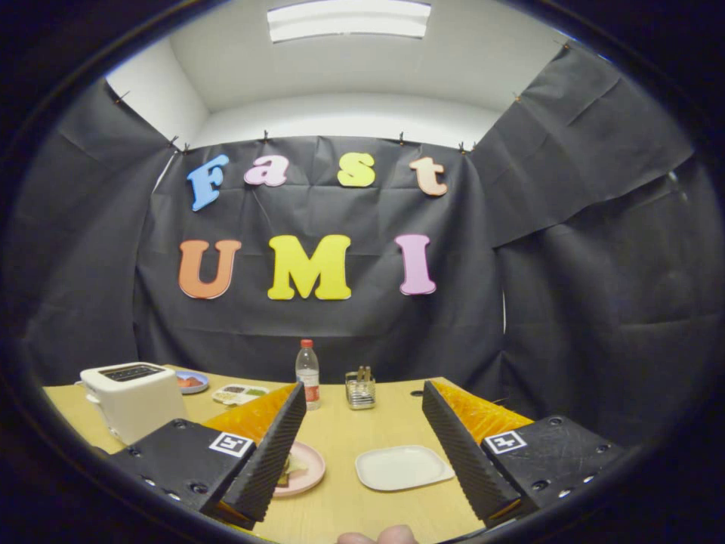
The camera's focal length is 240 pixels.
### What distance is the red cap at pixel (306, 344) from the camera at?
It's 61.3 centimeters away.

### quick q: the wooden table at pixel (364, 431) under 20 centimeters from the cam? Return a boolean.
False

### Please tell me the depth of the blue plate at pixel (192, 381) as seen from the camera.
It's about 57.6 centimeters away.

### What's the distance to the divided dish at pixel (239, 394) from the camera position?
It's 58.1 centimeters away.

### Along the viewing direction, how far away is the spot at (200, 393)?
Depth: 54.6 centimeters.

